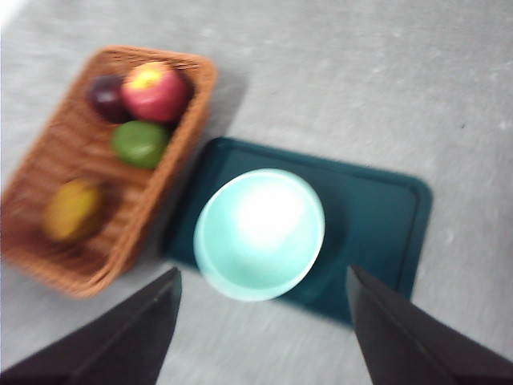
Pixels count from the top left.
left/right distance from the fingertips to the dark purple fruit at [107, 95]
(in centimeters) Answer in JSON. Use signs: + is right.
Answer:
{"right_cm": -18.8}
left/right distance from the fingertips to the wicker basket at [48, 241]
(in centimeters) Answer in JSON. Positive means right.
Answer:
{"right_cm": -25.8}
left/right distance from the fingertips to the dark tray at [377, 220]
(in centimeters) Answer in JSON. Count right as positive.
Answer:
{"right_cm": 11.6}
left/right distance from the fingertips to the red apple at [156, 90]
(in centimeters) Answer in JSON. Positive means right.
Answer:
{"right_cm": -12.1}
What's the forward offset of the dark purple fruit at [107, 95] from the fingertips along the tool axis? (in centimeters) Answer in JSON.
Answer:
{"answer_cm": 34.7}
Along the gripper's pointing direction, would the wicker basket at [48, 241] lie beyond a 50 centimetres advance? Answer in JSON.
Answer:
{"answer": false}
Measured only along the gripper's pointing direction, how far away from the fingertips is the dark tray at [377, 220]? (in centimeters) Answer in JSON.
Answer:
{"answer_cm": 23.0}
